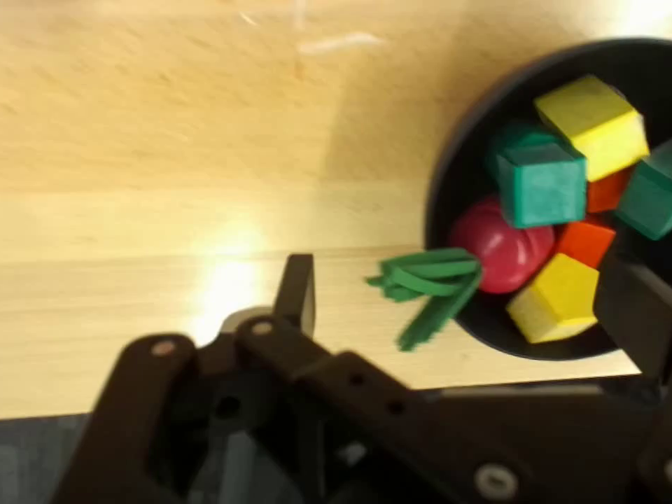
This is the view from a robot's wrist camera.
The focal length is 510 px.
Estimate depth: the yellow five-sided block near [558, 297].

264 mm

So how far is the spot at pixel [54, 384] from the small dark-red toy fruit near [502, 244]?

308 mm

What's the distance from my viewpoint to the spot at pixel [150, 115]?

276 mm

